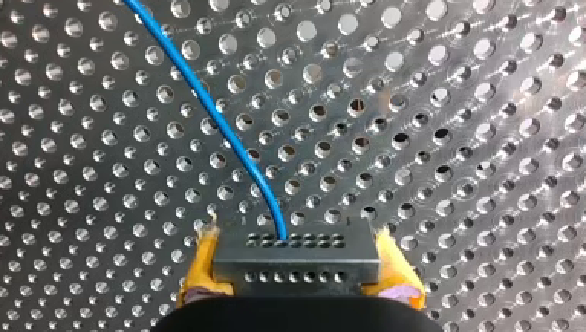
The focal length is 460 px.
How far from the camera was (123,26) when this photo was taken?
0.782ft

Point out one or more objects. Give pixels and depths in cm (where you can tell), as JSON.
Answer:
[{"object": "grey connector", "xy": [296, 257], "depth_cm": 11.2}, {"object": "blue cable", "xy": [214, 110]}]

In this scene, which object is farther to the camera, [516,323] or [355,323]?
[516,323]

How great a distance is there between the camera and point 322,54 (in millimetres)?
228

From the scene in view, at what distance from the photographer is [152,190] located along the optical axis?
27.2 centimetres

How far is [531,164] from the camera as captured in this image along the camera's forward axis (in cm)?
23.3

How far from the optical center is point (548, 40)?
8.33 inches

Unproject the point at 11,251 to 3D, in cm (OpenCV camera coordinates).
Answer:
(-18.9, 5.7, 30.6)

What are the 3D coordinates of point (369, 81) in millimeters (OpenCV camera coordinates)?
(38, -41, 230)

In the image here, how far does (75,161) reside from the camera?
0.273 m

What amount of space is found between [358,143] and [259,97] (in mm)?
58

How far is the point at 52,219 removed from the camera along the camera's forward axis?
0.952ft

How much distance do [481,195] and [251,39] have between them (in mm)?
143

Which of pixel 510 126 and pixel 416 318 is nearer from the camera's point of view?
pixel 416 318

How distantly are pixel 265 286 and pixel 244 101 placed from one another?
14.5 cm

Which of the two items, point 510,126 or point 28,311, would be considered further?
point 28,311

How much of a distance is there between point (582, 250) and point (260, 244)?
20.7 centimetres

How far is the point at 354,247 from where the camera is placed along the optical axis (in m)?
0.117
